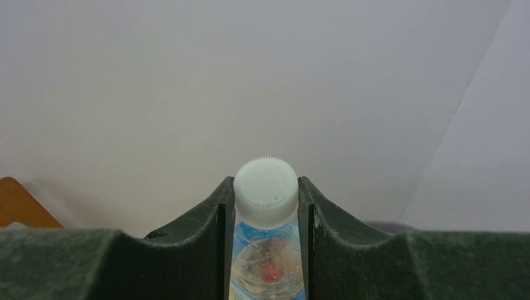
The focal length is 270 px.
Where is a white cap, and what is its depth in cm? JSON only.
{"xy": [265, 181], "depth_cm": 12.8}
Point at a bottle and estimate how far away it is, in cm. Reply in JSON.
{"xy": [265, 276], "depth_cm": 16.0}
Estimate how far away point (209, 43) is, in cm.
29.8
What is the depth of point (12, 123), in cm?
34.6
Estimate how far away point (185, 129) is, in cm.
37.4
